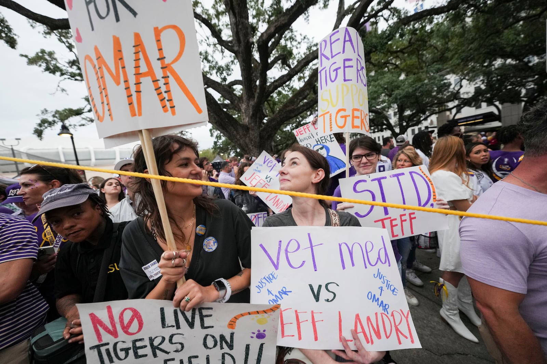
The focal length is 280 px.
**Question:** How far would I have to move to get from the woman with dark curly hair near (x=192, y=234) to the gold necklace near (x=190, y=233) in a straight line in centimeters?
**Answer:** Around 0.9 cm.

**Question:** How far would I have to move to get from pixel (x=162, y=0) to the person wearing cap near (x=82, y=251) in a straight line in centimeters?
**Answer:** Around 112.8 cm.

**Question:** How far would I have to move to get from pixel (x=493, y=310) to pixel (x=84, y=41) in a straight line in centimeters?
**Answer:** Around 163.8 cm.

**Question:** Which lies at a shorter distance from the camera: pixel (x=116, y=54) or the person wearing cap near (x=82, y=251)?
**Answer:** Pixel (x=116, y=54).

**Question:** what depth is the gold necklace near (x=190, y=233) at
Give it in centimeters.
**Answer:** The gold necklace near (x=190, y=233) sits about 117.0 cm away.

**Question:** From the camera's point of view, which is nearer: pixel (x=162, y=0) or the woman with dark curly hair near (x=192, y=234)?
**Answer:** Pixel (x=162, y=0) is closest.

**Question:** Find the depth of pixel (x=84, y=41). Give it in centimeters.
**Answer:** Pixel (x=84, y=41) sits about 87.0 cm away.

